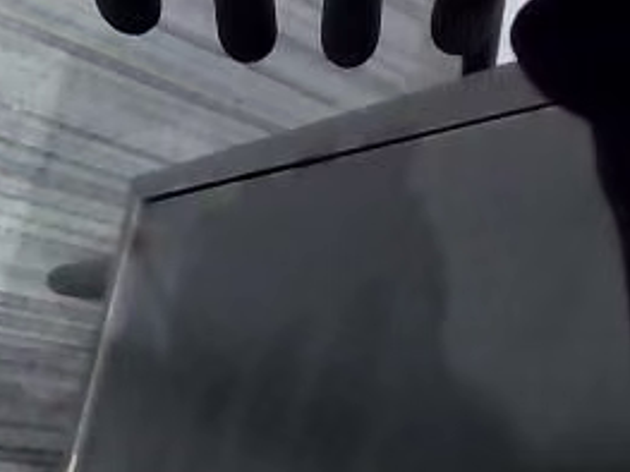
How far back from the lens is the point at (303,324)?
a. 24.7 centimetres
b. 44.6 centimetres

a. 24.7 centimetres

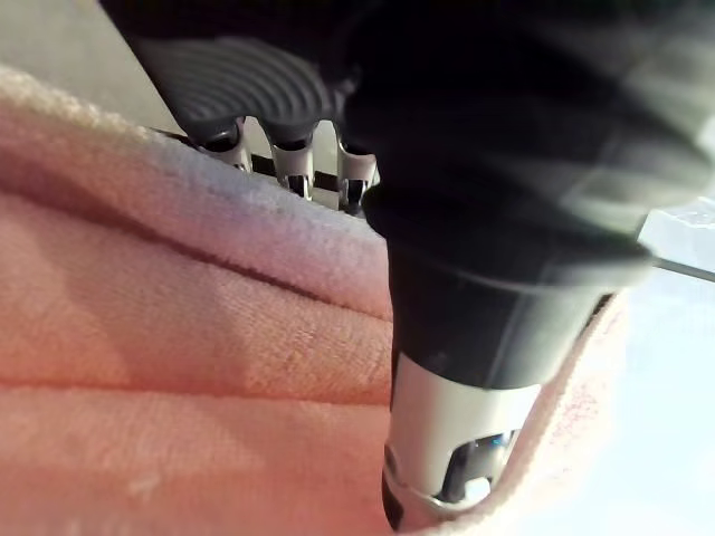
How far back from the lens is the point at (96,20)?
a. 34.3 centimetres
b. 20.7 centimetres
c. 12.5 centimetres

c. 12.5 centimetres

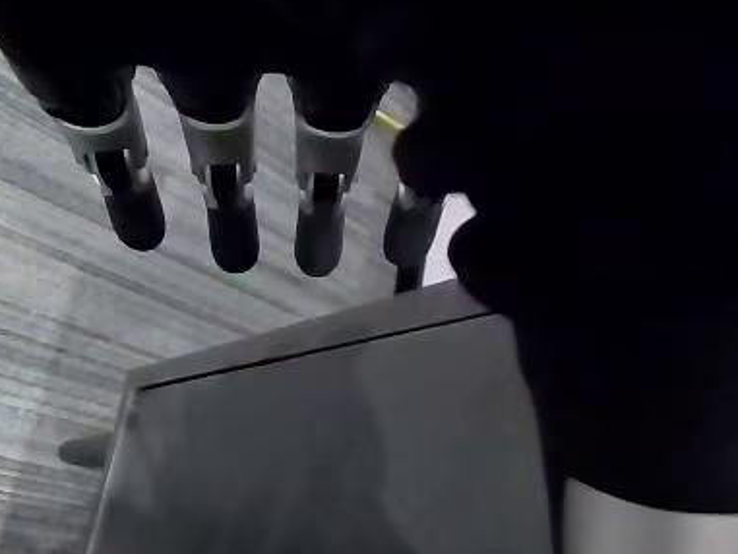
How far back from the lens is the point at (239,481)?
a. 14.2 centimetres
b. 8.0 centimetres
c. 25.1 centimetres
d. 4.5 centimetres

c. 25.1 centimetres

